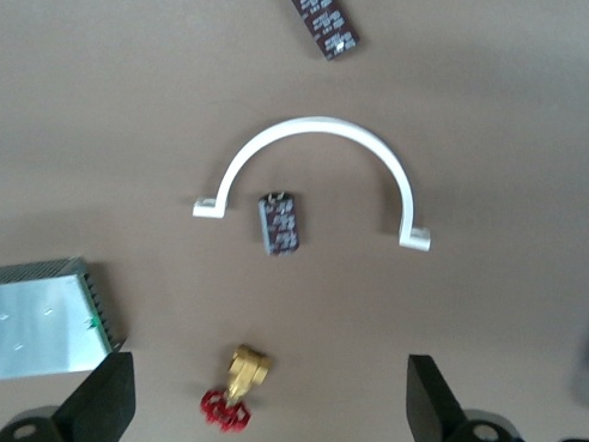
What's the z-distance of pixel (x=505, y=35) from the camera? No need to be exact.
approx. 0.34 metres
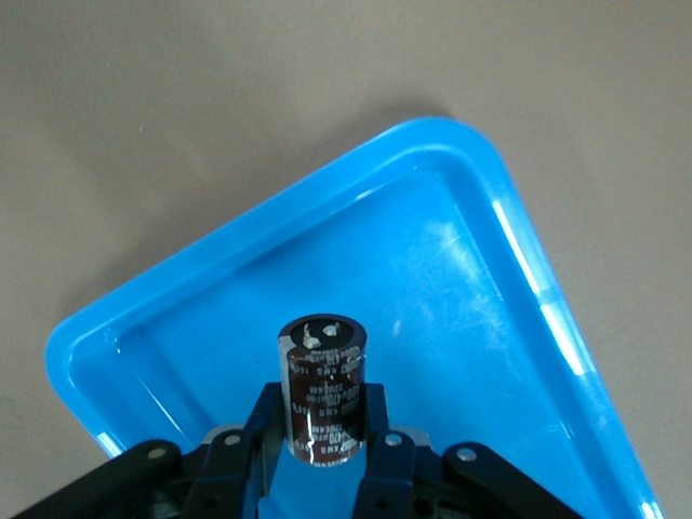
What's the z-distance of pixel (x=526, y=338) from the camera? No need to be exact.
approx. 0.23 metres
